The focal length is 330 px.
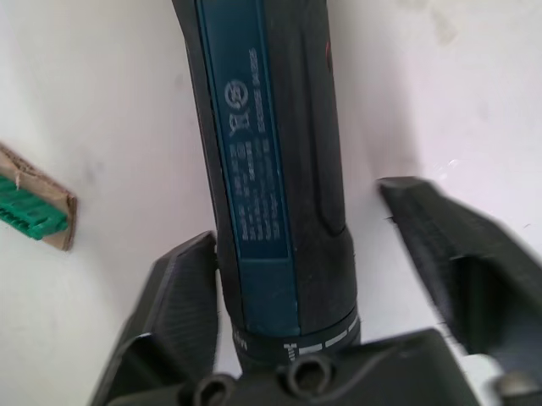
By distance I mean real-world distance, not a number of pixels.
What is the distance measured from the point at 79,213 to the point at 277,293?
0.084m

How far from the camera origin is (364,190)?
3.94 inches

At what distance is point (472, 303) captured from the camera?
0.209ft

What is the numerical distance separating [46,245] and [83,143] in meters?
0.046

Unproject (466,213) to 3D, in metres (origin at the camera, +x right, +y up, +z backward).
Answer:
(0.042, -0.003, -0.071)

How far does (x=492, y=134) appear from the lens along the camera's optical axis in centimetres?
9.3

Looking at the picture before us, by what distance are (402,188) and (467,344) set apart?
0.124ft

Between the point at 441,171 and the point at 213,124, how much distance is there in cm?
6.7

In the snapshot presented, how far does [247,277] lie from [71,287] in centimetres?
8.9

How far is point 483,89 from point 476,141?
0.047ft

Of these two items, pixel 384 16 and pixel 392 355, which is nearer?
pixel 392 355

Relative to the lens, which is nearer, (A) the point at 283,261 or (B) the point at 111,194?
(A) the point at 283,261

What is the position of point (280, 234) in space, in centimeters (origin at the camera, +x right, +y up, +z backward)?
(0.2, -0.8, -7.8)

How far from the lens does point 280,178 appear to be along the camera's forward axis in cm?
7.5

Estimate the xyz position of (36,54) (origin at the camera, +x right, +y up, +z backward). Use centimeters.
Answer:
(-7.7, 4.8, -10.6)

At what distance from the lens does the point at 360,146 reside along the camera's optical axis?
97mm

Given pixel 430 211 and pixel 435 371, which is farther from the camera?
pixel 430 211

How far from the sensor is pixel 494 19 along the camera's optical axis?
86mm

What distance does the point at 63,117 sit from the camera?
11.0 centimetres

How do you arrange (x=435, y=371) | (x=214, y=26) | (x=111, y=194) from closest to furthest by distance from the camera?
1. (x=435, y=371)
2. (x=214, y=26)
3. (x=111, y=194)

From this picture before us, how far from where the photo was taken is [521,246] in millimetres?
62

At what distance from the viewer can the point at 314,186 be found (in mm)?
77

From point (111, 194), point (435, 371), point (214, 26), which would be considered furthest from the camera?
point (111, 194)
